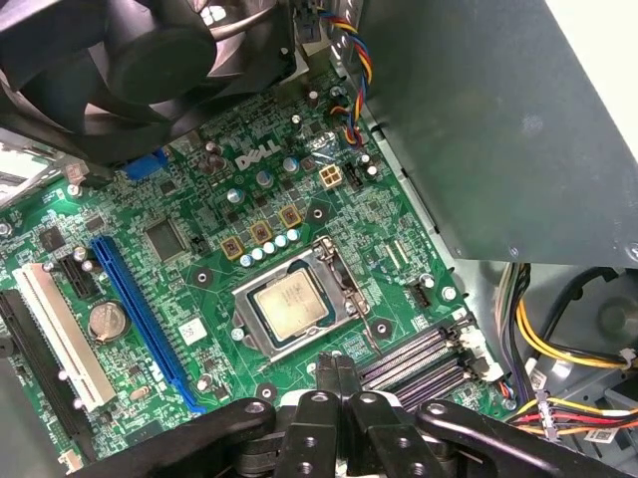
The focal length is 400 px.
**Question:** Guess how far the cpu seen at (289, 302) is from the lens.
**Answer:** 221 mm

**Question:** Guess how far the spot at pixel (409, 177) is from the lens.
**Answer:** 237 mm

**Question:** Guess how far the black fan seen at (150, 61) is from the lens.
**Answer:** 121 mm

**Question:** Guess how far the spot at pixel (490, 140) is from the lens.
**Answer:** 136 mm

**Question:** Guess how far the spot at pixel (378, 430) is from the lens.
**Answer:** 91 mm

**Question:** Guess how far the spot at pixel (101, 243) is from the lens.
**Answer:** 214 mm

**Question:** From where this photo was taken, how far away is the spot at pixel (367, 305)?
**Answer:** 225 mm

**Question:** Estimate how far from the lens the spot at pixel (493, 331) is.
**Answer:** 234 mm

